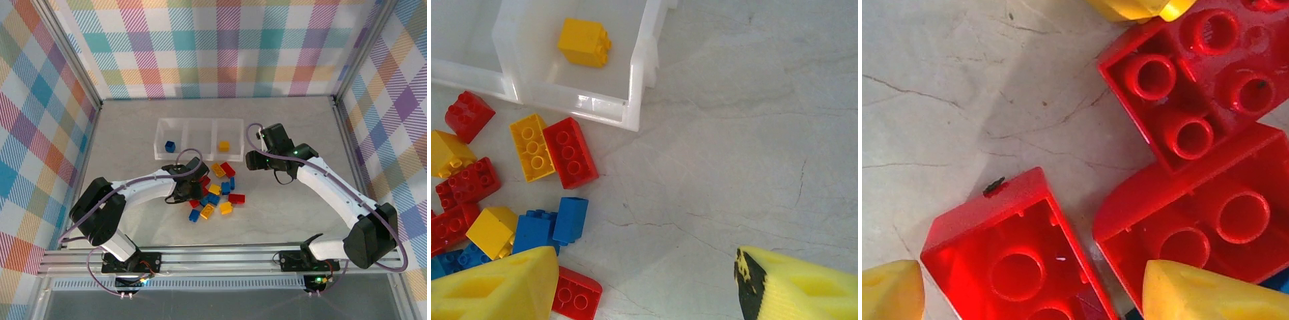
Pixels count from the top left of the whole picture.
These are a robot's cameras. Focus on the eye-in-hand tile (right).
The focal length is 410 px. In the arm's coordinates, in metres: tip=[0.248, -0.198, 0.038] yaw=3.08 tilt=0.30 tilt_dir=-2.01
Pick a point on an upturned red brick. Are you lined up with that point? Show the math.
Upturned red brick: pixel (1026, 293)
Where the gripper would land: (1032, 279)
Gap right in the image: about -0.001 m
Gap up in the image: about -0.003 m
Image right, in the arm's axes = (cos(yaw), sin(yaw)) = (cos(3.08), sin(3.08)) = (-0.998, 0.062)
Image up, in the arm's axes = (-sin(yaw), cos(yaw)) = (-0.062, -0.998)
Move = gap right * image right + gap up * image up = -0.001 * (-0.998, 0.062) + (-0.003) * (-0.062, -0.998) = (0.001, 0.003) m
New position = tip + move = (0.248, -0.198) + (0.001, 0.003) = (0.249, -0.195) m
Length of the move = sqrt(0.001^2 + 0.003^2) = 0.003 m
Lined up (within 0.02 m)? 0.003 < 0.02, so yes
